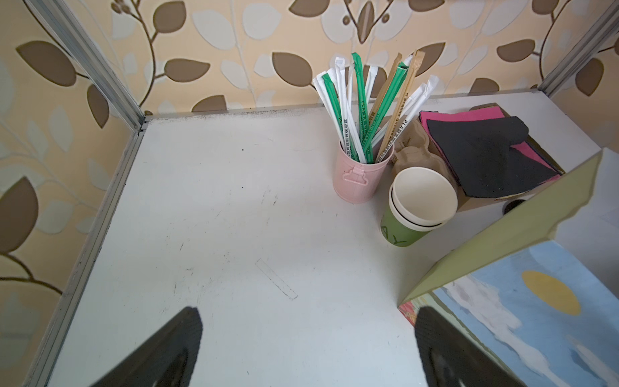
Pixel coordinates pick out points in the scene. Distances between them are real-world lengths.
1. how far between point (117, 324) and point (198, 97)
approx. 19.3 inches
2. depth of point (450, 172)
approx. 16.5 inches
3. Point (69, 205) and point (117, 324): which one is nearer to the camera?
point (117, 324)
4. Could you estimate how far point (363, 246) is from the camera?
approx. 16.1 inches
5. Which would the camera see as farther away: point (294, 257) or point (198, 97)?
point (198, 97)
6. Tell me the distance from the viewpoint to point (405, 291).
approx. 14.5 inches
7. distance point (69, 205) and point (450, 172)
approx. 28.7 inches
